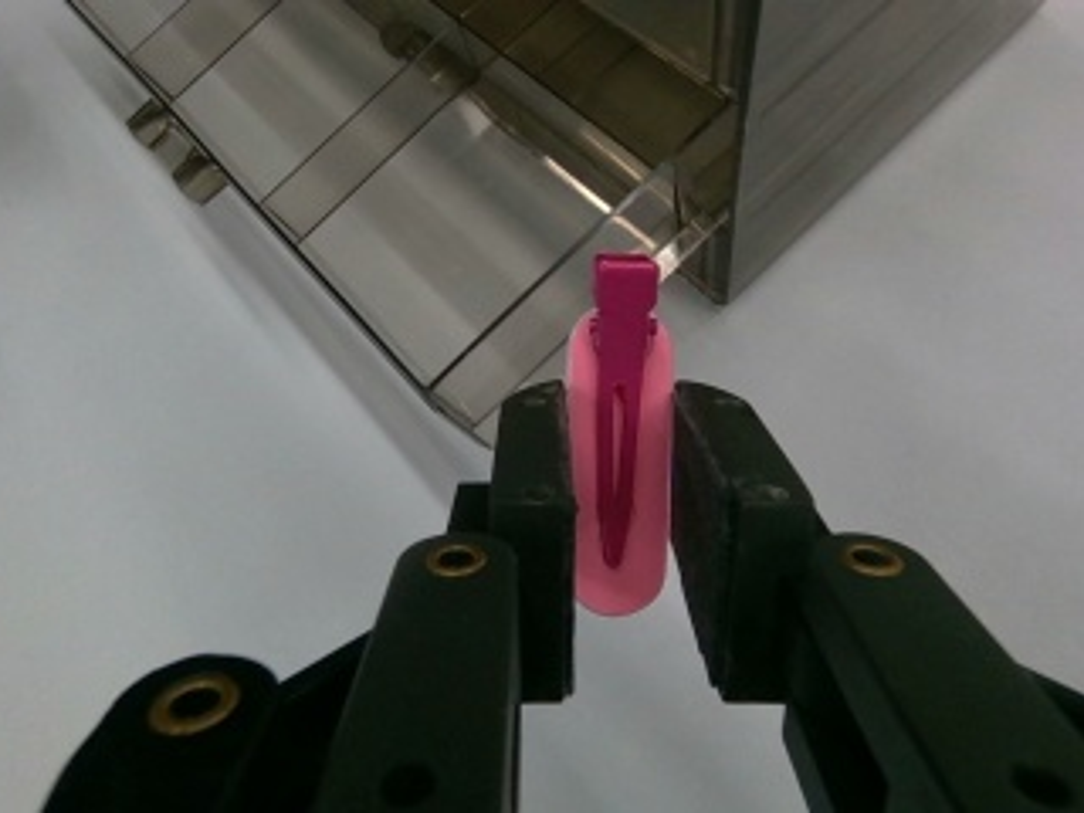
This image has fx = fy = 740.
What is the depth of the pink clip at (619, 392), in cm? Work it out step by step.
Actual size ≈ 5.0 cm
Edge pixels: (619, 255), (619, 611)
Size in the image = 611 - 255 = 356 px
Distance = focal length · actual size / size in the image = 740 · 5.0 / 356 = 10.4 cm
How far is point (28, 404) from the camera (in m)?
0.222
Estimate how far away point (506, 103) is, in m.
0.231
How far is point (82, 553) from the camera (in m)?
0.202
